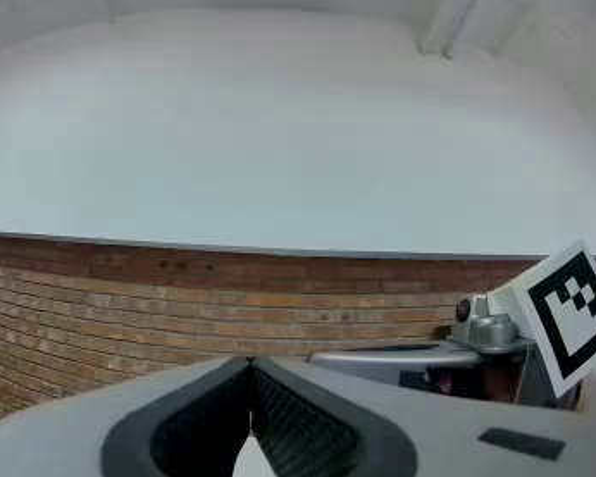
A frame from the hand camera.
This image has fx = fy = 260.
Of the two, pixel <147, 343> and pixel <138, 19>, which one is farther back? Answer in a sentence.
In this photo, of pixel <147, 343> and pixel <138, 19>, the more distant one is pixel <138, 19>.
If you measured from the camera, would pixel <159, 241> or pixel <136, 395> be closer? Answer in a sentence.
From the camera's viewpoint, the closer of pixel <159, 241> and pixel <136, 395> is pixel <136, 395>.
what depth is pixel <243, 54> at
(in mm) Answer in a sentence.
The picture puts pixel <243, 54> at a depth of 1183 mm.
